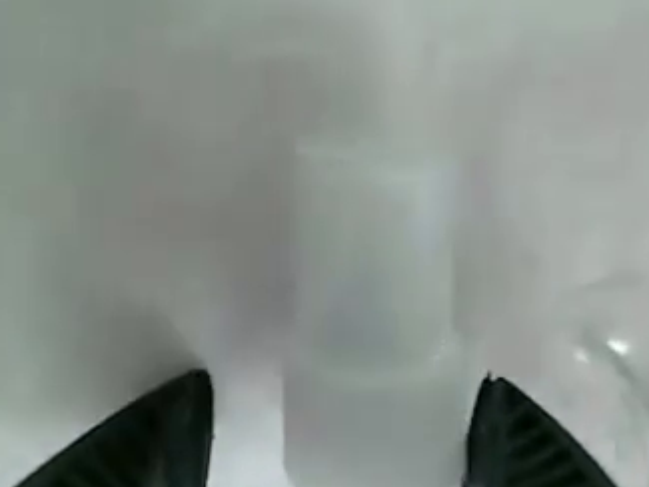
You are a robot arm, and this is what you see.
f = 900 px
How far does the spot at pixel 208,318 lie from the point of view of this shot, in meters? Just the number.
0.128
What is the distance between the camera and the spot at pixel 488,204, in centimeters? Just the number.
13.2
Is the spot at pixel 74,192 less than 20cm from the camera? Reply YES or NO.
YES.
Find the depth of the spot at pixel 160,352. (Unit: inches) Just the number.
5.0
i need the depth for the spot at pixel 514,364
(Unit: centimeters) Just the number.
14.4
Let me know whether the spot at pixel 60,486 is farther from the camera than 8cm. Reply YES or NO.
YES.
